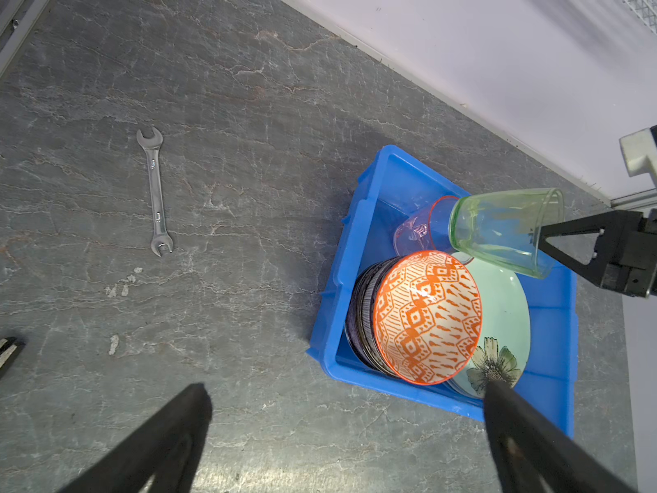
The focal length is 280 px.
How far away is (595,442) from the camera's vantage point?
1.663 feet

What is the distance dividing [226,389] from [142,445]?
0.878ft

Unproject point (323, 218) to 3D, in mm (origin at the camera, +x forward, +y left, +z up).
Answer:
(382, 5, 36)

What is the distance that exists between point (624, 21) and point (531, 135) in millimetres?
215

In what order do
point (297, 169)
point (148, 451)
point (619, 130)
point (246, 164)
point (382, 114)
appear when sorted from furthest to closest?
point (619, 130)
point (382, 114)
point (297, 169)
point (246, 164)
point (148, 451)

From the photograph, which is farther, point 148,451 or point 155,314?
point 155,314

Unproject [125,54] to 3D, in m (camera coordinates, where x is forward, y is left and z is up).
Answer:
(0.327, 0.234, 0.207)

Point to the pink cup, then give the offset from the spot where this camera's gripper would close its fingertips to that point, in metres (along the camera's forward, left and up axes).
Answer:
(414, 232), offset (0.252, -0.107, 0.066)

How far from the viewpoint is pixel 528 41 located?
0.423m

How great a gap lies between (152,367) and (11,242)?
0.539 ft

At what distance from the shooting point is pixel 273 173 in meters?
0.367

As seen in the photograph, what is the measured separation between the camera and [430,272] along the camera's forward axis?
29.6 cm

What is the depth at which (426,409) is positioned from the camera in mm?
389

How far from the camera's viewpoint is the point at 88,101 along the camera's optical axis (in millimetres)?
307

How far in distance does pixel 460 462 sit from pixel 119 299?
47.9 cm

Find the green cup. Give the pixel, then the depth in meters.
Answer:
[500, 230], 0.269 meters

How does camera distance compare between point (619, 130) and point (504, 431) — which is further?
point (619, 130)

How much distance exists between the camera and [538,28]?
404 millimetres

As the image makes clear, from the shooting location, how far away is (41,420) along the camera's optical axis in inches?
10.04
